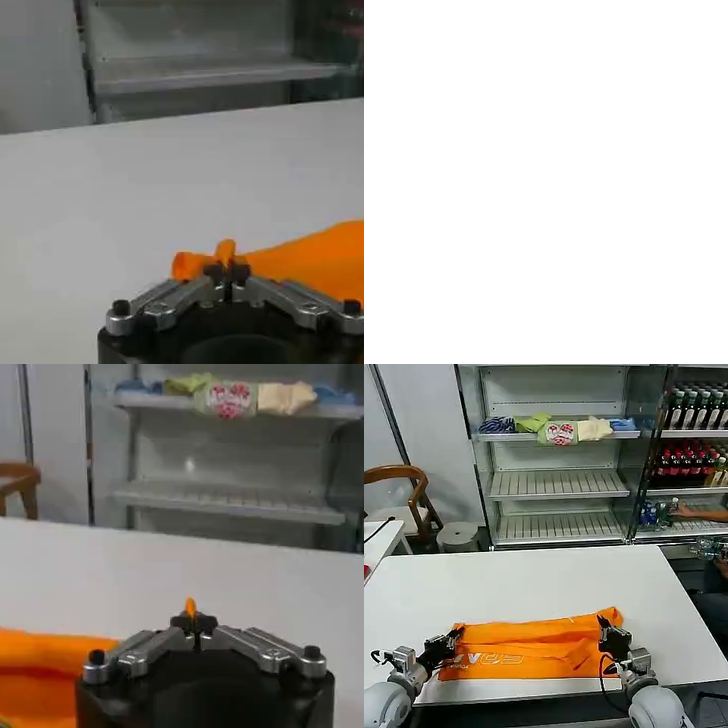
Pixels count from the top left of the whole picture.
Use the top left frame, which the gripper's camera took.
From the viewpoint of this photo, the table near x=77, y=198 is 35 centimeters away.
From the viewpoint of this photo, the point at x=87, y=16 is 136 centimeters away.
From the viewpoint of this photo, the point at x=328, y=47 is 137 centimeters away.
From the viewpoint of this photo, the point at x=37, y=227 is 31 centimeters away.
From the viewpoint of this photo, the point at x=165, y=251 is 27 centimeters away.
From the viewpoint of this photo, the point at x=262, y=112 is 59 centimeters away.
